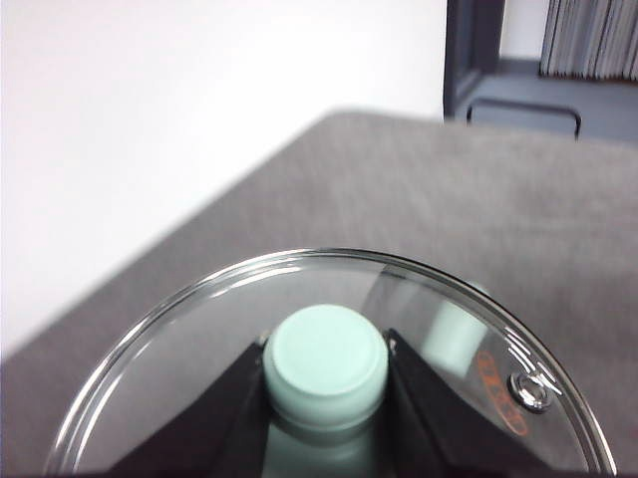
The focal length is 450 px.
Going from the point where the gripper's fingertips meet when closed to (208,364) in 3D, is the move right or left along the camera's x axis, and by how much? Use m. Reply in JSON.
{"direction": "left", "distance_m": 0.044}

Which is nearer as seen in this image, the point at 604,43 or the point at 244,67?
the point at 244,67

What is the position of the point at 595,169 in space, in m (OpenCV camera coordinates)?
(0.362, -0.094, 0.613)

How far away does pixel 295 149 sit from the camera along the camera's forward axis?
0.743 metres

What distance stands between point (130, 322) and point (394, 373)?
17.11 inches

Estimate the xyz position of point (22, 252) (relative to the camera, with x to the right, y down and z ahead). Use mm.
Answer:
(-299, 13, 448)

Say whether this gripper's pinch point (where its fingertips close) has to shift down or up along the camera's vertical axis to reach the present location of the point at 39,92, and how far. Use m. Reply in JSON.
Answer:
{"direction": "up", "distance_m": 0.167}

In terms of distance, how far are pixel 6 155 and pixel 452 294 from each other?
0.424 m

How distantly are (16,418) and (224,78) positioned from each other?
45.4cm

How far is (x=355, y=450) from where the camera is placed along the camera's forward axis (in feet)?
0.355

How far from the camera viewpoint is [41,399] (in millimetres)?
403

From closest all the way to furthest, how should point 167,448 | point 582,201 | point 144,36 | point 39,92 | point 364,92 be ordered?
point 167,448, point 39,92, point 144,36, point 582,201, point 364,92

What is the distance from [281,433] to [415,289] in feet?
0.317

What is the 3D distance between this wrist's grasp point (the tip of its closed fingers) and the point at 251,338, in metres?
0.059

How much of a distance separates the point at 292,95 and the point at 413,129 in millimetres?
209

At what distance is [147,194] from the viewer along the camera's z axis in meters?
0.554

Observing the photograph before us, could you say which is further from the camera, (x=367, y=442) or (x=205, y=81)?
(x=205, y=81)

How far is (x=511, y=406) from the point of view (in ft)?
0.503

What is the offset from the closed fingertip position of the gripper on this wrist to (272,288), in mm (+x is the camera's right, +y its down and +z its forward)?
(-23, -9, 64)

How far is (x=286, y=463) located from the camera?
108 mm

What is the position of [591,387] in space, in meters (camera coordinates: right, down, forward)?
(0.212, 0.119, 0.365)

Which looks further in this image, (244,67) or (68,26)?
(244,67)

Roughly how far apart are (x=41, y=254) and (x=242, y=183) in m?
0.285

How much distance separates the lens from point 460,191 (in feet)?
1.986

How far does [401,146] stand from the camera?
720 mm

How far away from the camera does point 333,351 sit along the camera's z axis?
10.8 centimetres

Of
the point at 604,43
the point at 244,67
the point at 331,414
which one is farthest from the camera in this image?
the point at 604,43
